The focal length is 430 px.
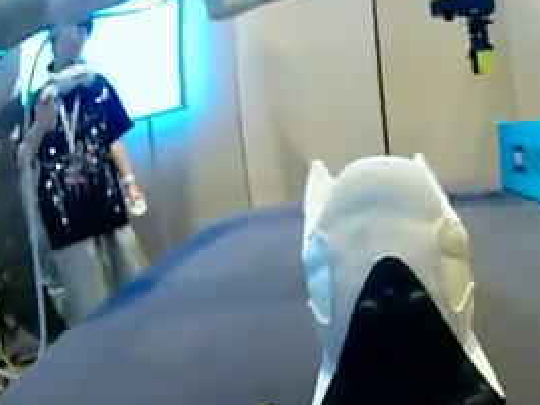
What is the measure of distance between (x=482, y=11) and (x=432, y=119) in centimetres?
117.7

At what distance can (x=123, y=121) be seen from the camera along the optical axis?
1670 mm

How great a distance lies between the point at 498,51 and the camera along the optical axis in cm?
174.9

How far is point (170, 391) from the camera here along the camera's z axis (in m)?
0.256

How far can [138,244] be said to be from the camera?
1766 mm

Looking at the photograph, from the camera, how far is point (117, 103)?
1.646 m

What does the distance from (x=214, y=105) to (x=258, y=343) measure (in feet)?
6.497

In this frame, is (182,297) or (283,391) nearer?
(283,391)

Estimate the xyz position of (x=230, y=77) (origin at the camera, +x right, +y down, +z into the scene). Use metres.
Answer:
(-0.238, -0.638, 2.155)

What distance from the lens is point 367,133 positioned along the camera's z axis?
5.861 feet

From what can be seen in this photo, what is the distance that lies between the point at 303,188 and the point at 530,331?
182.1 cm

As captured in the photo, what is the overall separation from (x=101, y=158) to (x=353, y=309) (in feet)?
5.319

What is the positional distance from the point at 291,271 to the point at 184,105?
70.63 inches

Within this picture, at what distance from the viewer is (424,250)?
0.152 meters

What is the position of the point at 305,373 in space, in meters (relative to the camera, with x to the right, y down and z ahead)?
(0.017, 0.103, 0.244)

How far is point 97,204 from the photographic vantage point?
5.150 feet

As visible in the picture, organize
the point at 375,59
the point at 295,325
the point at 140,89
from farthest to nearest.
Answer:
the point at 140,89, the point at 375,59, the point at 295,325

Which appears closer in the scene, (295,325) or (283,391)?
(283,391)

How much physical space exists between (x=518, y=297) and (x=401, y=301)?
7.54 inches

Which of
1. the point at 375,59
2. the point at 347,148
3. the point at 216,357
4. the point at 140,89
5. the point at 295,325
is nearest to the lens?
the point at 216,357

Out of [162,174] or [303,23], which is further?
[162,174]

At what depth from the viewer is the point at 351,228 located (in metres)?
0.162

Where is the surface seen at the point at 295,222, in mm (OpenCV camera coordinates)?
(45, 36, 757)
